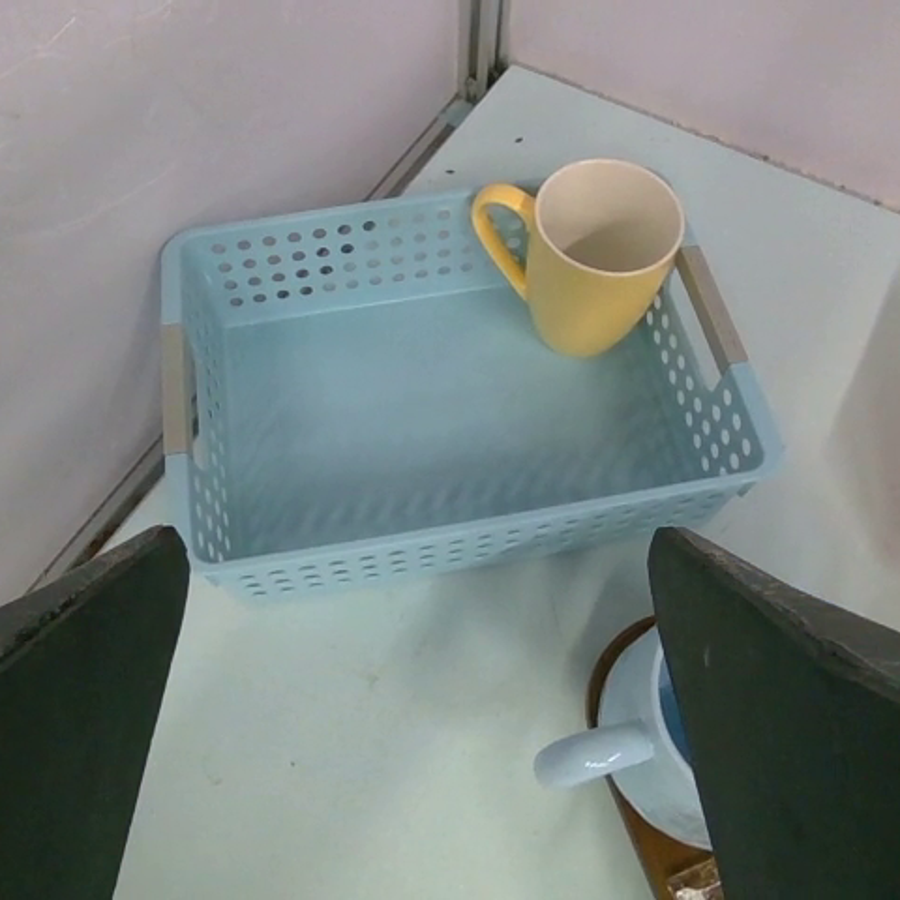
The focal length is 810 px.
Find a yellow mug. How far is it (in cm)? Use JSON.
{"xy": [602, 216], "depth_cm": 47.2}
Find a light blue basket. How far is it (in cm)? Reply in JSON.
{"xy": [398, 445], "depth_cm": 48.4}
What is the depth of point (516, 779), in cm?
39.9
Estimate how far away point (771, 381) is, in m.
0.506
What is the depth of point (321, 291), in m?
0.515
